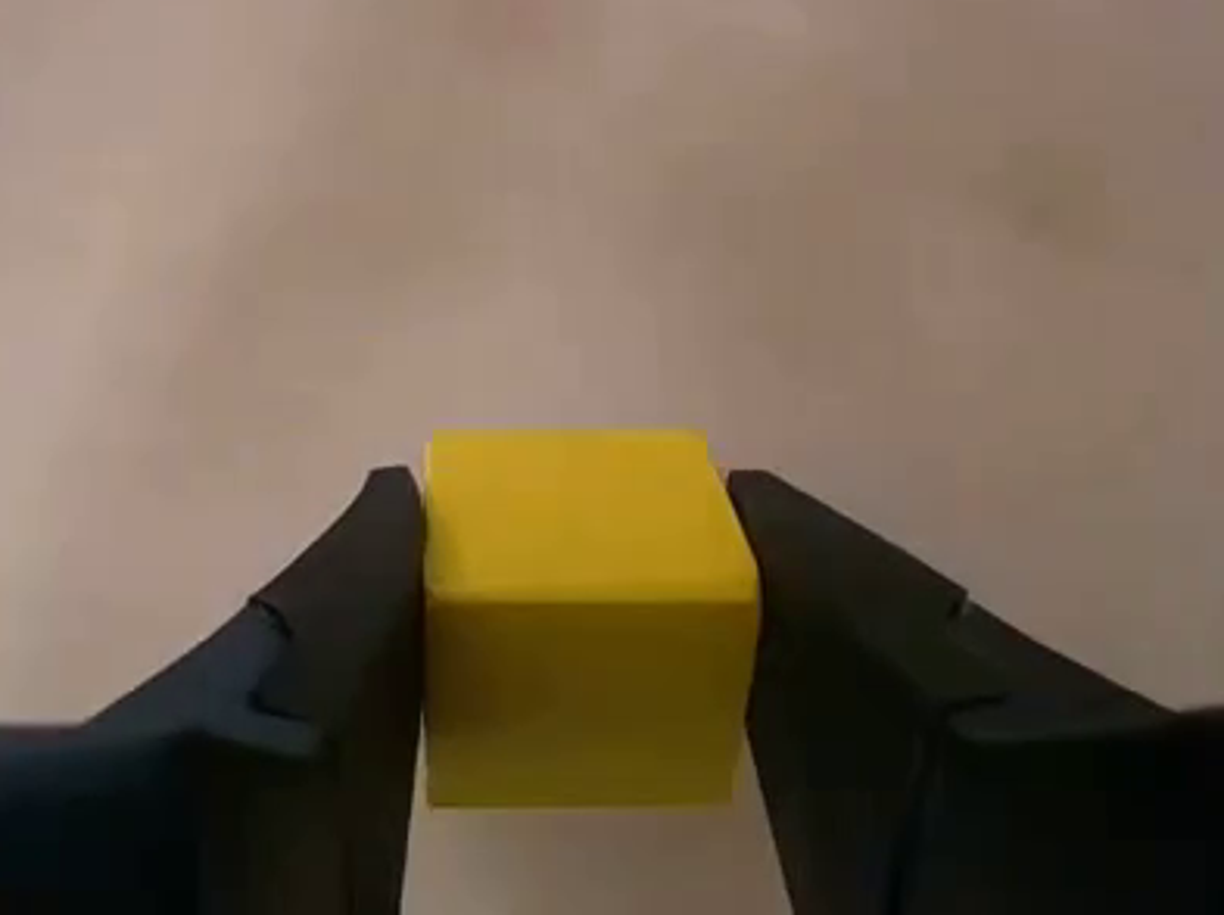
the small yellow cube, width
approx. 2.8cm
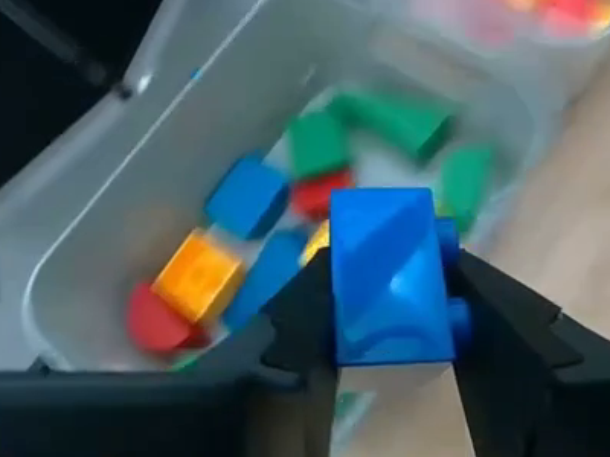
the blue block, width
approx. 1.9cm
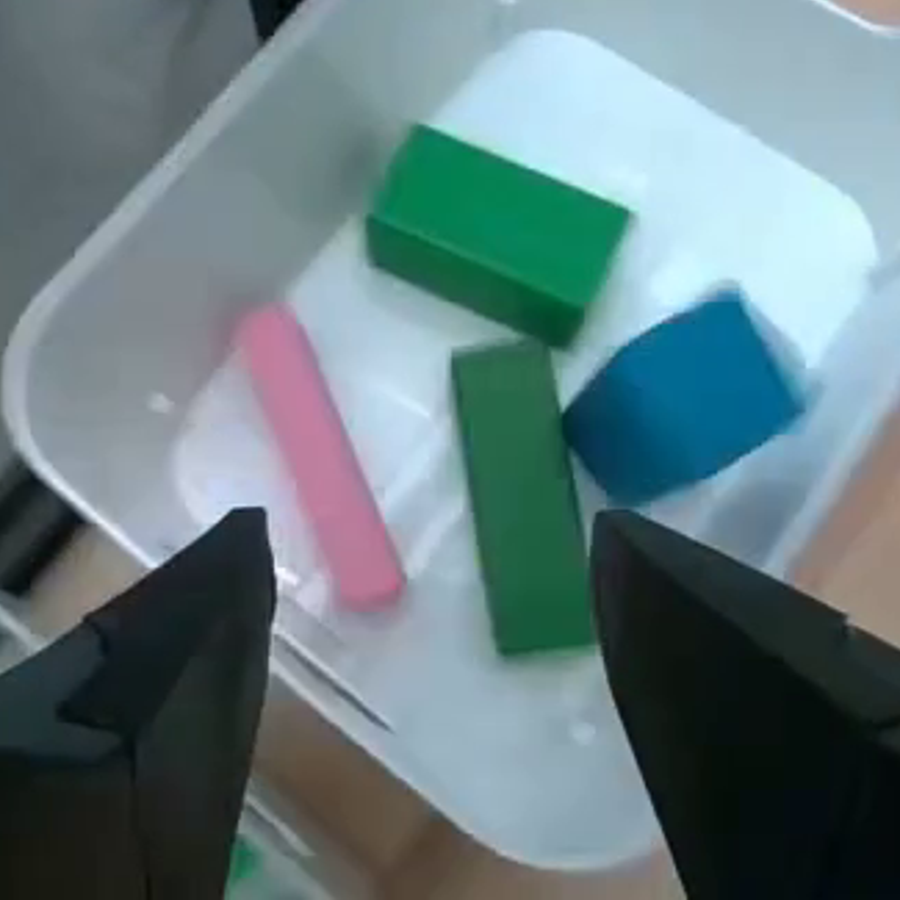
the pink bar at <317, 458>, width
approx. 1.7cm
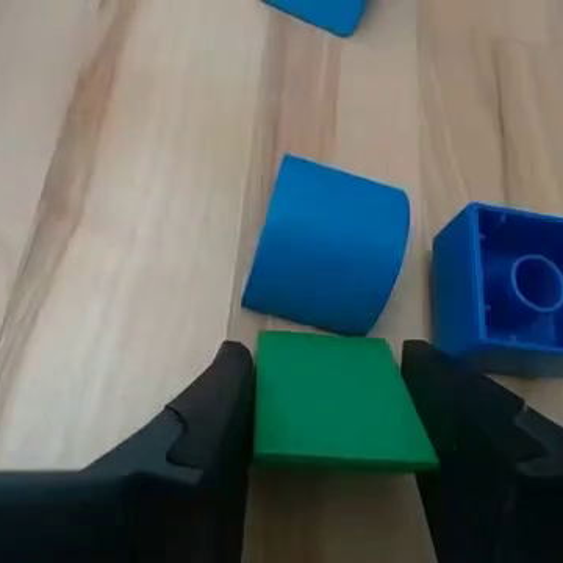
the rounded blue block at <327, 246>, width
approx. 2.8cm
